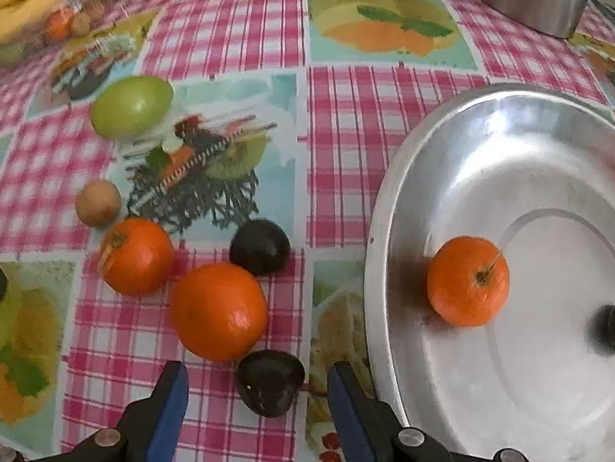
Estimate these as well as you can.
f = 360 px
Prompt: If this image were projected onto a see-through screen, is the metal tray at x=518, y=167 on the left or right for viewers on the projector's side?
Response: right

Prompt: To hold on to the metal tray at x=518, y=167 for as long as possible while panning, which way should the camera go, right or left?
Response: right

